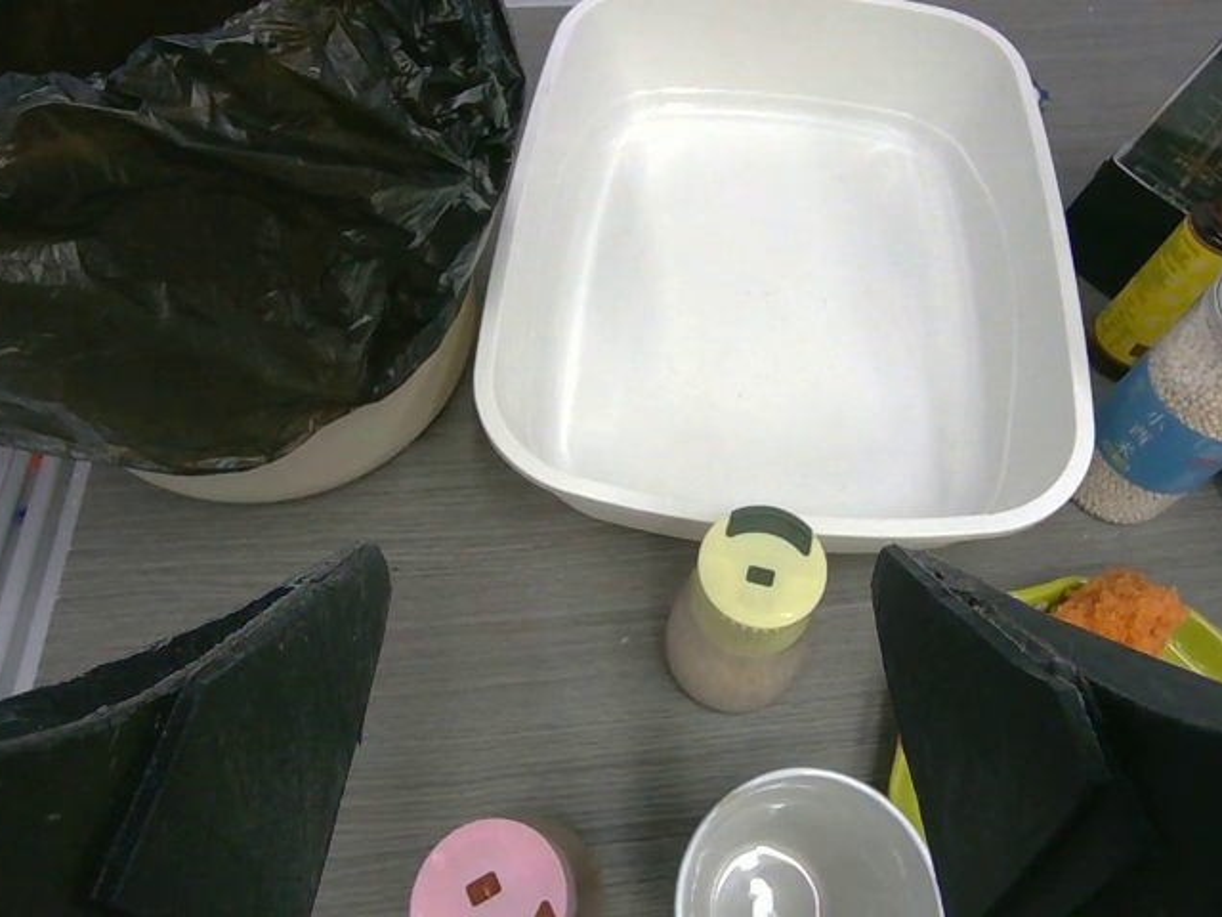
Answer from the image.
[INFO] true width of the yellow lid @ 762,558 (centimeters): 4.5
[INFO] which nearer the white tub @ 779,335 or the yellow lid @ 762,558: yellow lid
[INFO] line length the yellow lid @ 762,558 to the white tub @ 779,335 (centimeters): 20.8
